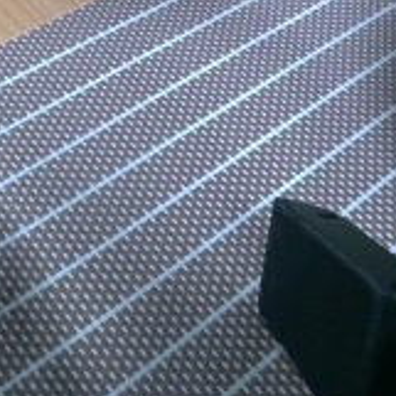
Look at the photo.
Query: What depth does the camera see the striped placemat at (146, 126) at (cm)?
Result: Close to 13.3 cm.
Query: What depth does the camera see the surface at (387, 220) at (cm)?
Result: Close to 13.5 cm.
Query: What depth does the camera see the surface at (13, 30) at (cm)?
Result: Close to 14.0 cm.
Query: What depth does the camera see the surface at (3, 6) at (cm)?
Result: Close to 14.4 cm.
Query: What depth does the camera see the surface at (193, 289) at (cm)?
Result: Close to 11.3 cm.
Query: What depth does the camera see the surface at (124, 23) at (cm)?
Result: Close to 15.1 cm.
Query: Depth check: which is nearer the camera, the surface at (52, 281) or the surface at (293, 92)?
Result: Looks like the surface at (52, 281).
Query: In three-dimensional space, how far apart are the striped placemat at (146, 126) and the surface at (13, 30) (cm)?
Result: They're about 4.7 cm apart.
